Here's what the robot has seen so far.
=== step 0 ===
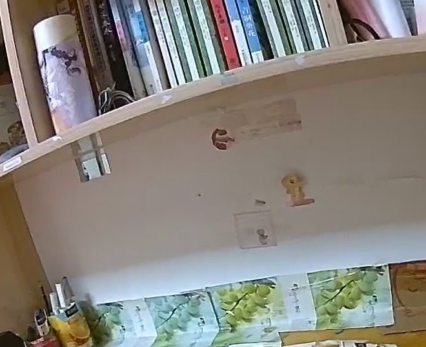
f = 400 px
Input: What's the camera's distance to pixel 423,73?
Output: ~60.8 centimetres
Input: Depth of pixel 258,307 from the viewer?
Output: ~76.6 centimetres
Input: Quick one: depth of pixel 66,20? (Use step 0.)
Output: ~51.4 centimetres
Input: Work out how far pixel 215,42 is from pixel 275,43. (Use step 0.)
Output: ~8.5 centimetres
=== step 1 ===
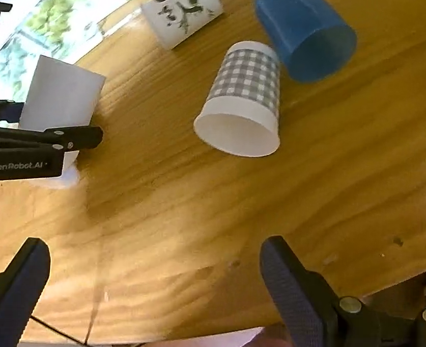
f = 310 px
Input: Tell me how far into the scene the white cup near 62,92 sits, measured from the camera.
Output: ~21.0 centimetres
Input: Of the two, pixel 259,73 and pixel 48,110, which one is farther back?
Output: pixel 259,73
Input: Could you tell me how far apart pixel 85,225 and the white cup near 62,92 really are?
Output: ~20.4 centimetres
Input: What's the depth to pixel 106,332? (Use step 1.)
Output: ~30.1 centimetres
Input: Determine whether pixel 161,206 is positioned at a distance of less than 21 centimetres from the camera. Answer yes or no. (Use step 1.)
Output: no
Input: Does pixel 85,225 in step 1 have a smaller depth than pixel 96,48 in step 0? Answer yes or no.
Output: yes
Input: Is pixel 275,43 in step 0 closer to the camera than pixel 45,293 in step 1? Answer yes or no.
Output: no
